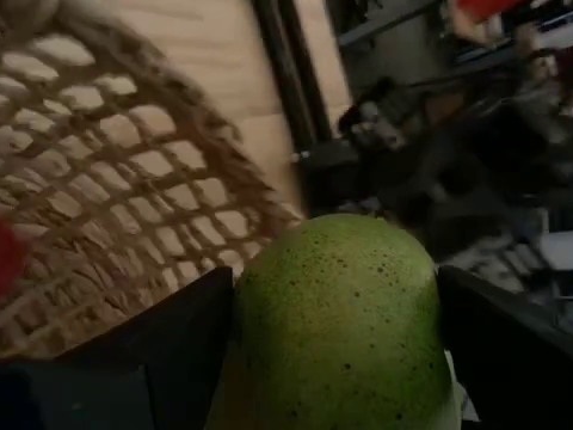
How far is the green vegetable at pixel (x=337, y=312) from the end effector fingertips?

Roughly 25 millimeters.

